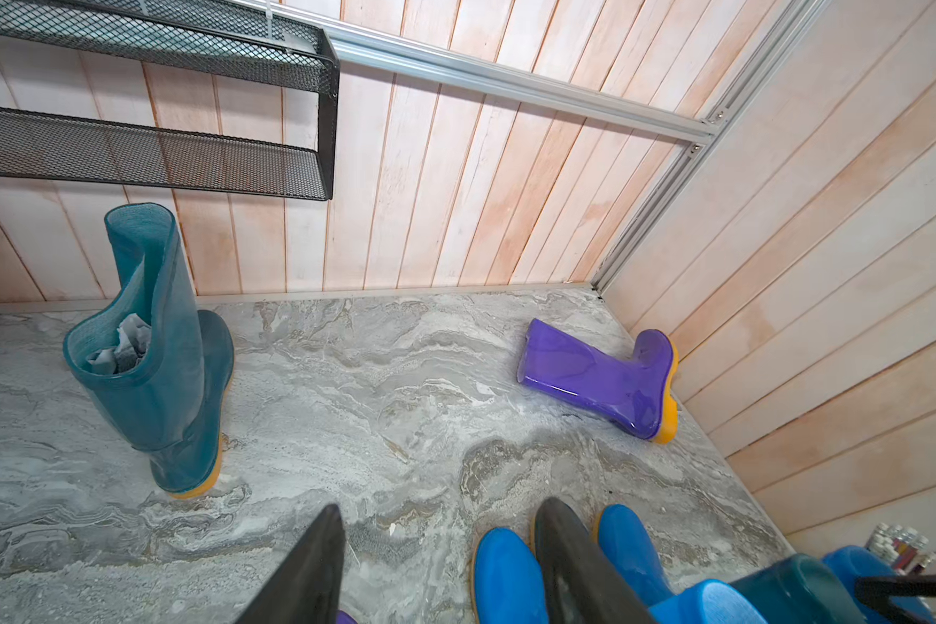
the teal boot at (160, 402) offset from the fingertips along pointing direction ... 14 cm
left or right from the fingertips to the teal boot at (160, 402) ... left
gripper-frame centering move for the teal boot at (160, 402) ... left 20 cm / down 8 cm
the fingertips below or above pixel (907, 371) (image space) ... below
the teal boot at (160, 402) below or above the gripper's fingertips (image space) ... above
